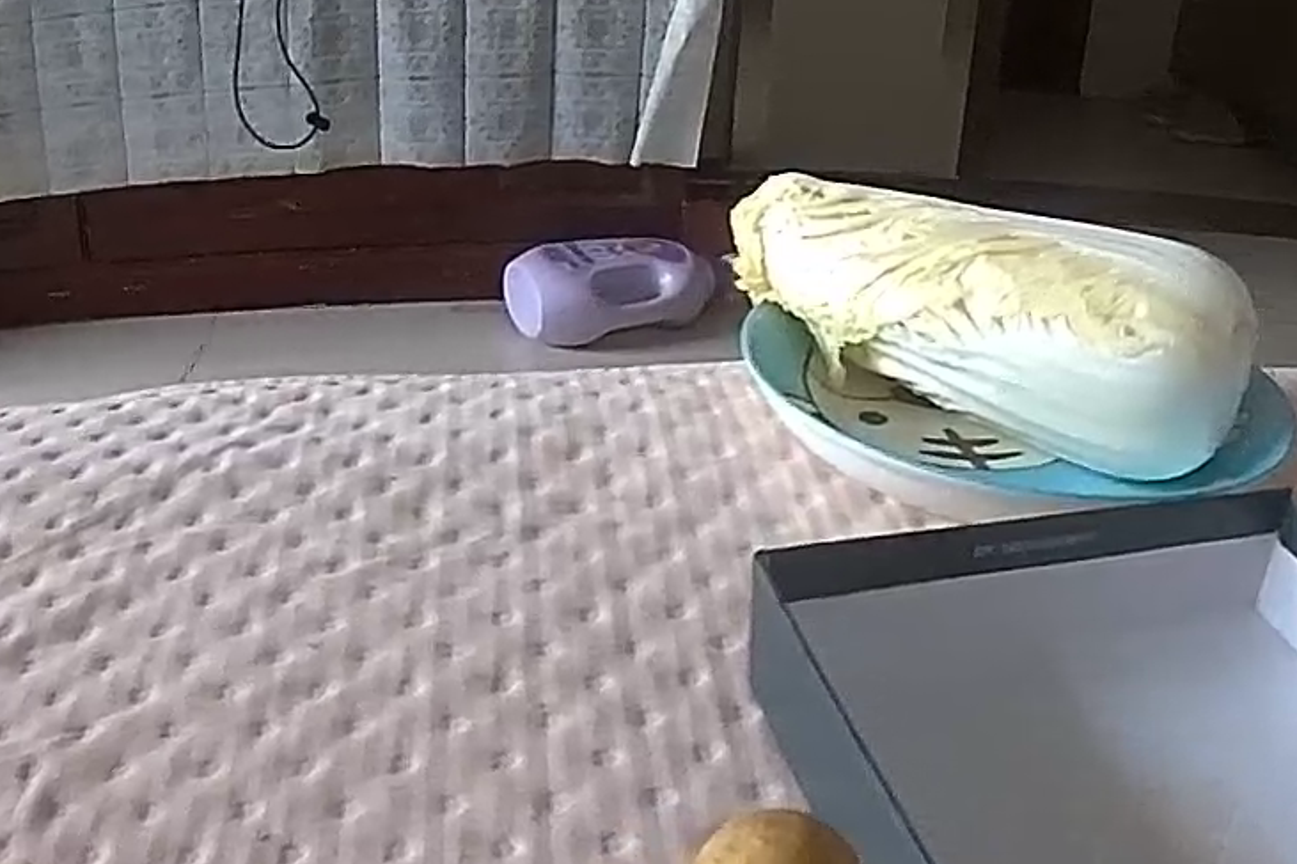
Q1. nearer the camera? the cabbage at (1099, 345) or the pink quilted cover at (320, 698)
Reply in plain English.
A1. The pink quilted cover is nearer.

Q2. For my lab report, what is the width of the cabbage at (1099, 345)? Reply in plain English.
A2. Maybe 2.8 inches.

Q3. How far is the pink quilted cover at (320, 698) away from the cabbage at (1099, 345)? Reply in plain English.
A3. Best guess: 10.5 inches.

